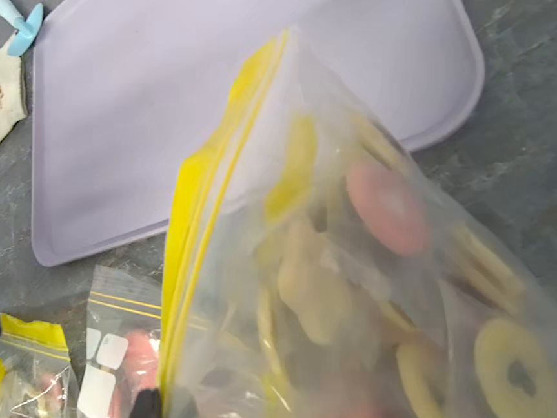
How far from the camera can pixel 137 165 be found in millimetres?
346

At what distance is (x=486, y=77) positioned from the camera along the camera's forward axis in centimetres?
24.7

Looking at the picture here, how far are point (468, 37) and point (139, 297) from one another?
0.814 feet

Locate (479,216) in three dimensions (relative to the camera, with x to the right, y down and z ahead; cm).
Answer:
(8.9, 0.2, 24.1)

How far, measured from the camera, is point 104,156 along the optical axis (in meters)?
0.367

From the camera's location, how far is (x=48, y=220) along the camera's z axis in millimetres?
391

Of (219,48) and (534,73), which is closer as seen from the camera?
(534,73)

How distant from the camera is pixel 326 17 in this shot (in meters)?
0.287

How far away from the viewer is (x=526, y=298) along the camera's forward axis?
9.00 inches

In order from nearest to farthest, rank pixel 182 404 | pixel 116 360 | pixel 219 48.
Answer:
1. pixel 182 404
2. pixel 116 360
3. pixel 219 48

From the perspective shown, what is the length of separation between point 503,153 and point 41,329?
33.4 cm

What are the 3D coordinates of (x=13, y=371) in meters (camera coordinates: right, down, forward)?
(-0.232, 0.136, 0.348)

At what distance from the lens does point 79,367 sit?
355mm

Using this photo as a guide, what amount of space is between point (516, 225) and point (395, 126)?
6.9 cm

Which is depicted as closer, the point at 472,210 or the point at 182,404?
the point at 182,404

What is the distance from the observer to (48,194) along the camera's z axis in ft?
1.301

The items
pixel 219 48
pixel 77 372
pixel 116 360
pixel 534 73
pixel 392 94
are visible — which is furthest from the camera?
pixel 77 372

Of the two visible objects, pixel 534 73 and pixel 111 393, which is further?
pixel 111 393

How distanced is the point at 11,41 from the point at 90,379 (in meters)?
0.419

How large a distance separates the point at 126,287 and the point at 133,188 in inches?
3.01

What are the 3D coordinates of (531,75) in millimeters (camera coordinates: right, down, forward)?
(112, -60, 239)

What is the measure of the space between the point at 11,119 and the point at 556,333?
1.634 ft

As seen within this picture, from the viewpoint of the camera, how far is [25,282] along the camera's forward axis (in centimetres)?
40.4
